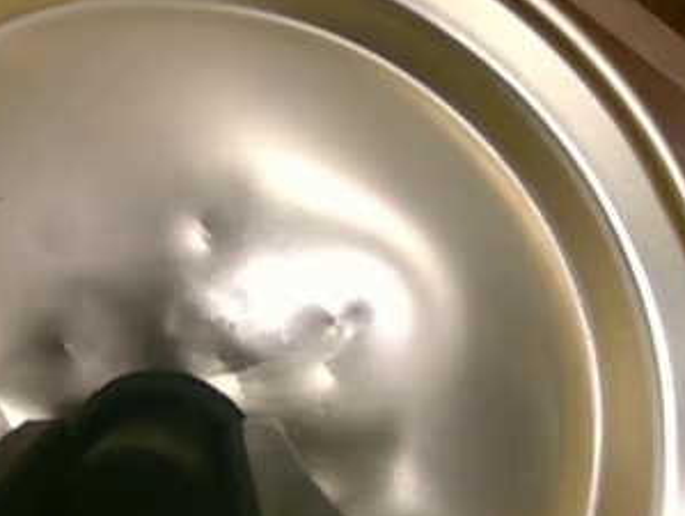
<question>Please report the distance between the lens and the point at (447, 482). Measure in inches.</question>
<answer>Estimated at 5.6in.</answer>
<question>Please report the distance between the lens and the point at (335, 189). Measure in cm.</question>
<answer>Looks like 13.7cm.</answer>
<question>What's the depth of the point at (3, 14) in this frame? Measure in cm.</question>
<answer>That's 12.5cm.</answer>
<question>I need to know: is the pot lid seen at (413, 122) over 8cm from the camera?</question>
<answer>Yes.</answer>
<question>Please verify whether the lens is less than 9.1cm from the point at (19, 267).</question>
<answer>No.</answer>
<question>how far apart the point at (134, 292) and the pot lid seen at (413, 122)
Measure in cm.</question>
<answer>~5.0cm</answer>
